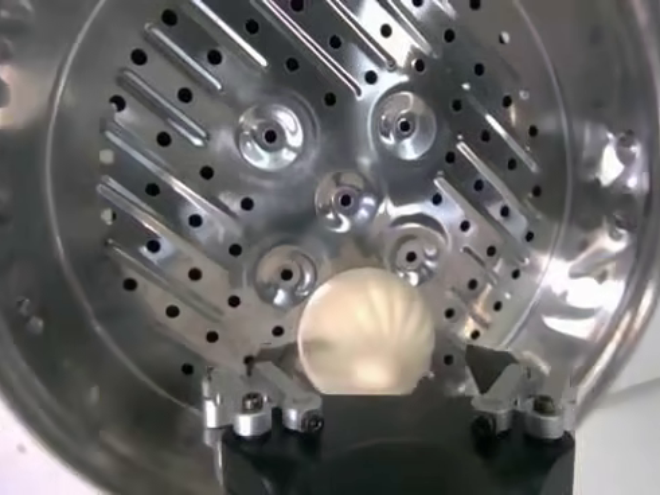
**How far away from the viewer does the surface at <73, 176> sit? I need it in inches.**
roughly 8.0 in

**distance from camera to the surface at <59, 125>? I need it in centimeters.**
roughly 19.6 cm

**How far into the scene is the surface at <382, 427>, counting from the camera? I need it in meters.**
roughly 0.146 m

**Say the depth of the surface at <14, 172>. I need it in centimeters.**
roughly 18.1 cm

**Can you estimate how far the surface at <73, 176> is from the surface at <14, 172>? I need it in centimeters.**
roughly 2.5 cm

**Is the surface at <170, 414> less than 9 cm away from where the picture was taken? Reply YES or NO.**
NO

